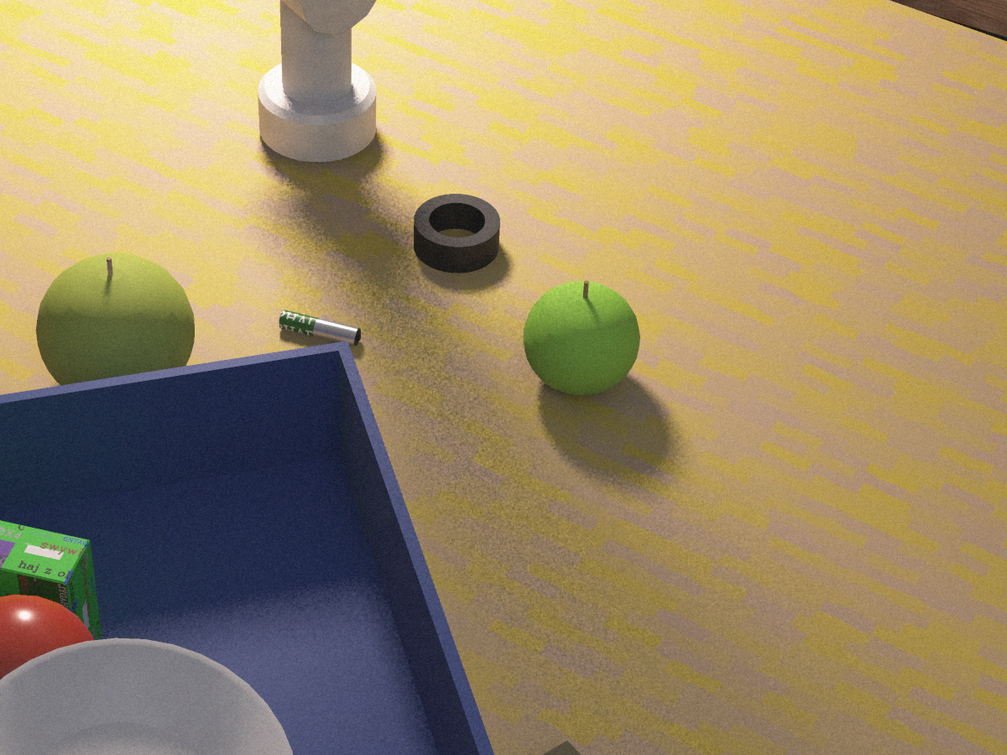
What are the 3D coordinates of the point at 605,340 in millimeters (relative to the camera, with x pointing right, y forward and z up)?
(53, 1138, 19)

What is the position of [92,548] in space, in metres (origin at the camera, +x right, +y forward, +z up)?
(-0.200, 1.074, -0.083)

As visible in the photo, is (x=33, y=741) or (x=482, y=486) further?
(x=482, y=486)

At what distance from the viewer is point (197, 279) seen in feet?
4.046

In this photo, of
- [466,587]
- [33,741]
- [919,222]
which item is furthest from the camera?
[919,222]

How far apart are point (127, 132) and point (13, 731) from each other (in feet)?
1.696

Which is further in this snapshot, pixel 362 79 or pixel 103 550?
pixel 362 79

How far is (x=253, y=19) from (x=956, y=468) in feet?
1.848

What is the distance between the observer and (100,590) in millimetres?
1054

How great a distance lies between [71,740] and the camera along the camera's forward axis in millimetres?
919

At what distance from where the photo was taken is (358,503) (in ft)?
3.592

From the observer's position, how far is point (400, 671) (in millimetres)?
1025

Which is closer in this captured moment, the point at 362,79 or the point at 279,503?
the point at 279,503

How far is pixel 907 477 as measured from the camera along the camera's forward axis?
44.86 inches

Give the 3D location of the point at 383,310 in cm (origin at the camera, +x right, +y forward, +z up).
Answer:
(-6.7, 122.0, 3.7)

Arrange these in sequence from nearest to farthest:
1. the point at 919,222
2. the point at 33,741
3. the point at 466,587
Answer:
the point at 33,741, the point at 466,587, the point at 919,222

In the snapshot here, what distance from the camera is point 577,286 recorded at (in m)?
1.156

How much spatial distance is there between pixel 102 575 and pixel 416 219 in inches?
11.89

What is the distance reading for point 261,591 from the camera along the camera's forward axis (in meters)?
1.058

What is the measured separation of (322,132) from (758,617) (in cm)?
41.9

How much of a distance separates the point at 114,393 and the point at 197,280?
185 mm

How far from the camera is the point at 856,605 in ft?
3.516

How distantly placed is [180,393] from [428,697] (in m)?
0.200
